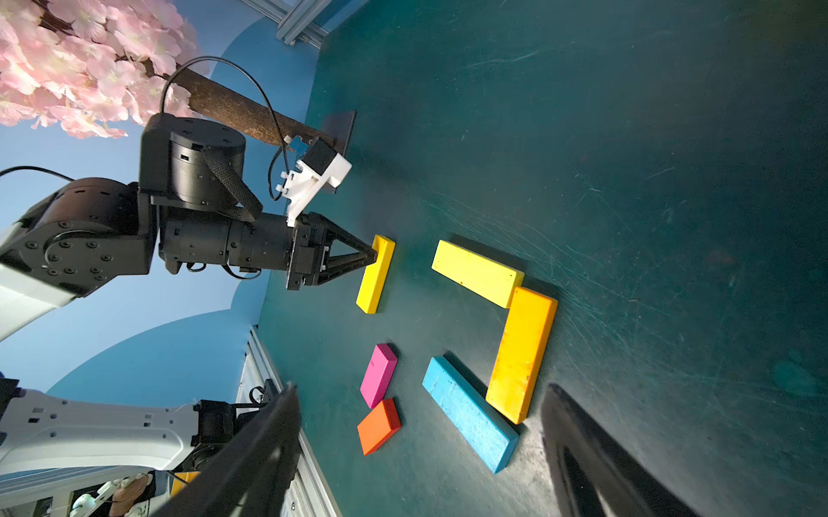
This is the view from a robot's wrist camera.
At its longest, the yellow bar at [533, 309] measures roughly 9 centimeters.
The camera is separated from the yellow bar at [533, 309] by 21 centimeters.
